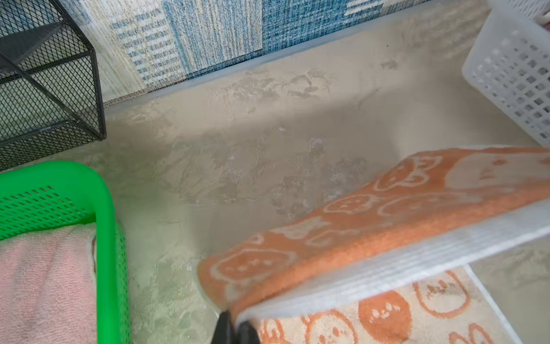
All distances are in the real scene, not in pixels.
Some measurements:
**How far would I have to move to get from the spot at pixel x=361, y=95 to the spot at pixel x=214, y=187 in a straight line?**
roughly 23.4 cm

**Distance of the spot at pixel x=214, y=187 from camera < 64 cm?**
yes

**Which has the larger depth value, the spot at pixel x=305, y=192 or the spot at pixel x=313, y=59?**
the spot at pixel x=313, y=59

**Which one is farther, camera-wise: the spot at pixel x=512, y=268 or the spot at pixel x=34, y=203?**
the spot at pixel x=512, y=268

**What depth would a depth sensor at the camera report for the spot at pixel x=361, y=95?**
roughly 35.5 cm

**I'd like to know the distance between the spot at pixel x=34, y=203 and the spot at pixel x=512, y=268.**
roughly 49.1 cm

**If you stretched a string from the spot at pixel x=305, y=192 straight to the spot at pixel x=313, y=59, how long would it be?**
roughly 19.6 cm

